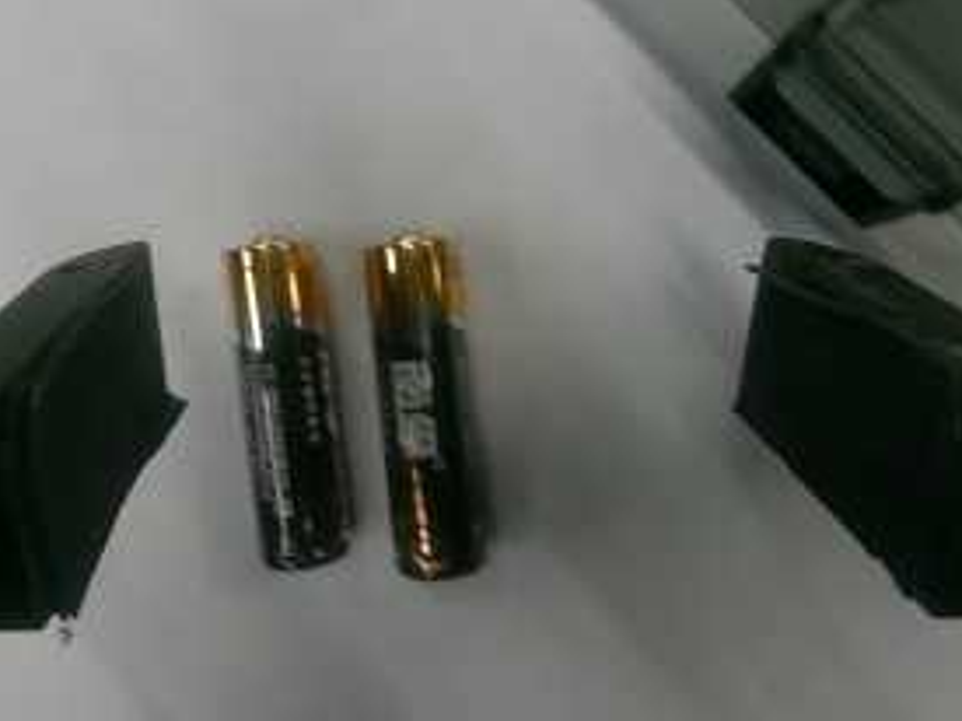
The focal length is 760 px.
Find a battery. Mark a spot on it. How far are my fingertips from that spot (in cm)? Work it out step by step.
Where the fingertips would meet: pixel (457, 345), depth ≈ 11.2 cm
Battery: pixel (288, 393), depth ≈ 11.2 cm
Ahead = object depth - fingertip depth = 11.2 - 11.2 = 0.0 cm
Right of the fingertips ≈ -2.5 cm
Down from the fingertips ≈ 0.7 cm
Straight-line distance = √(ahead² + right² + down²) = √(0.0² + (-2.5)² + 0.7²) = 2.6 cm
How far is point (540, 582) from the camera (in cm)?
11.8
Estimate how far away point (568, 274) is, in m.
0.116
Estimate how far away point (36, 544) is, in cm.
6.8
